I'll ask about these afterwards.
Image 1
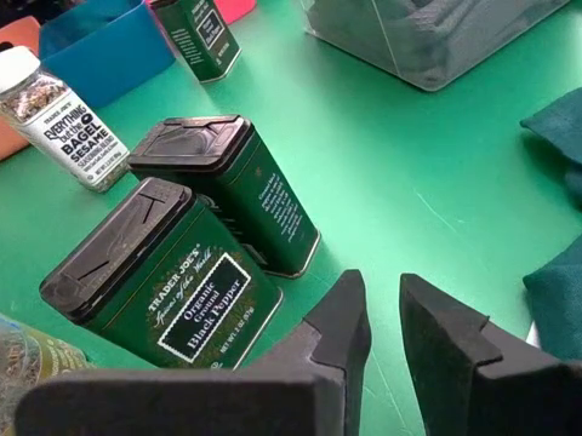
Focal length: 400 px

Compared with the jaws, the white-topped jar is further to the left in the image.
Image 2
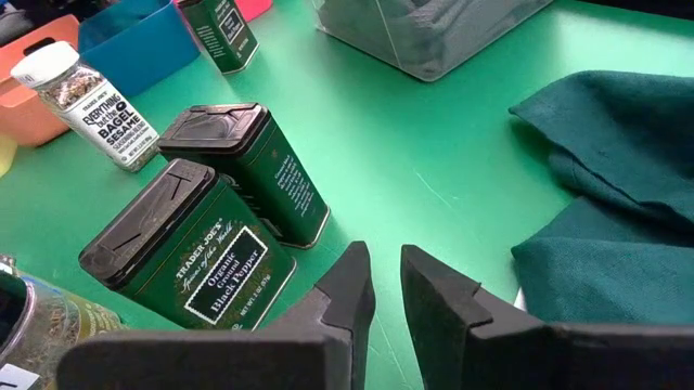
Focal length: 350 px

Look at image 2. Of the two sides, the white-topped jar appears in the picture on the left.
